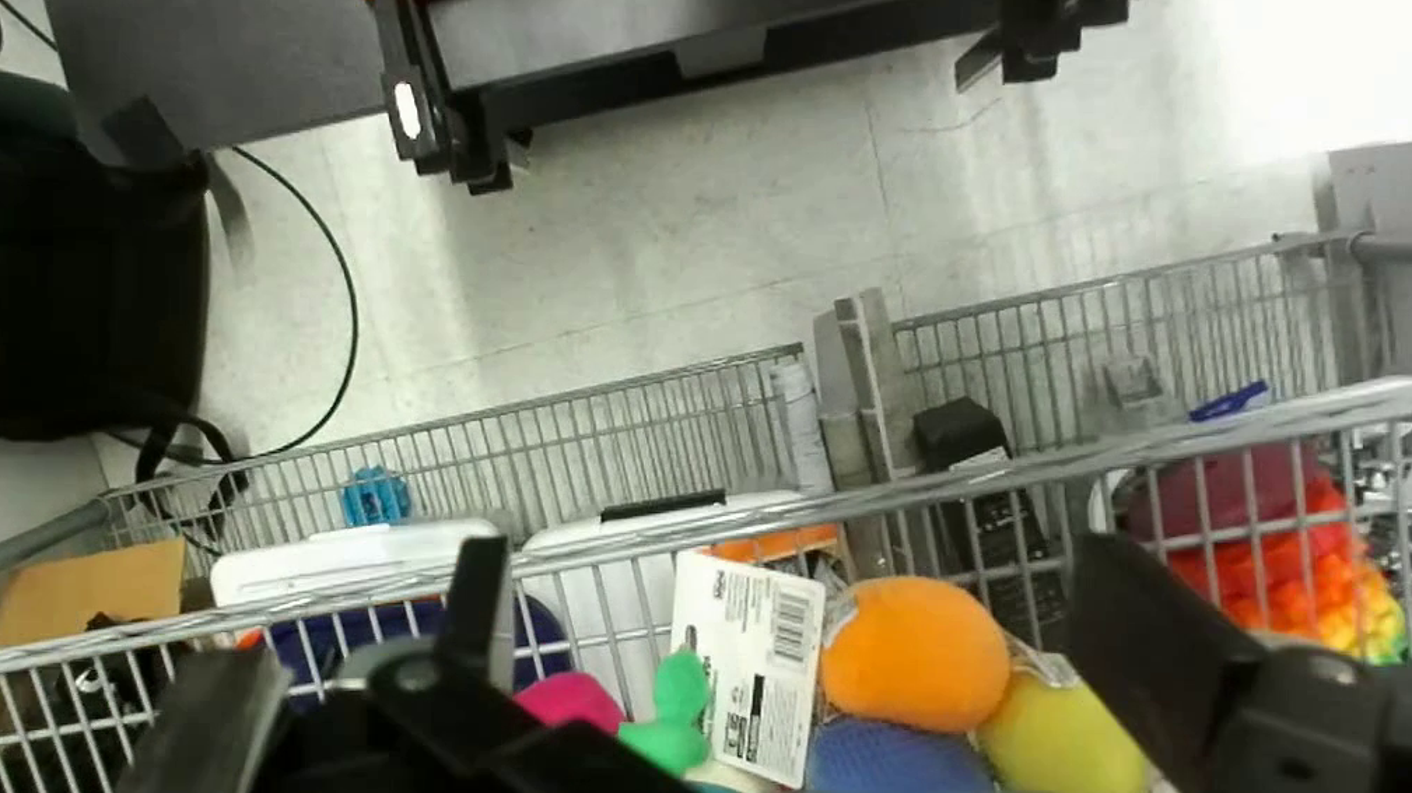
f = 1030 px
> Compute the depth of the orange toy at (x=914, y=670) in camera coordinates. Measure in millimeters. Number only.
447
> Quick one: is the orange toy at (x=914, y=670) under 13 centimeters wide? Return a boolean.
true
